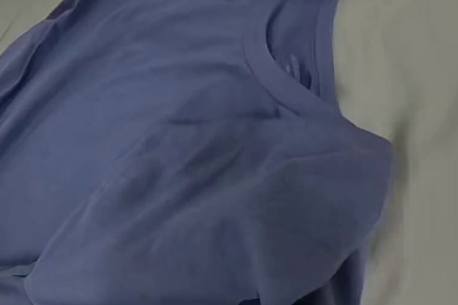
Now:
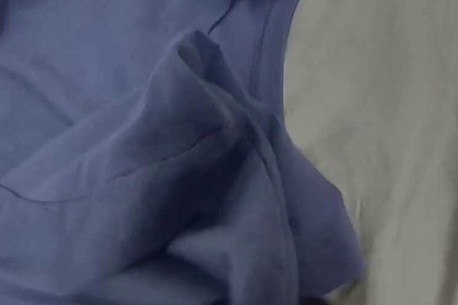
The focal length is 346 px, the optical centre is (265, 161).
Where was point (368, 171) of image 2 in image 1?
out of view
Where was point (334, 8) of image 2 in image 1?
[425, 262]
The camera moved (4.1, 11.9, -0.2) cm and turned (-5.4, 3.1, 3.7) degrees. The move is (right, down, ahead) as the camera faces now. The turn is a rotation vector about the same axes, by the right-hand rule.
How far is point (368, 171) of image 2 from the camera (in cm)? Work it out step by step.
Match in image 1: out of view, so can't triangulate
Estimated depth ≈ 14.7 cm
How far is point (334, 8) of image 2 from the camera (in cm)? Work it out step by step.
Match in image 1: (425, 262)
Lens distortion: too large to triangulate
Estimated depth ≈ 18.0 cm
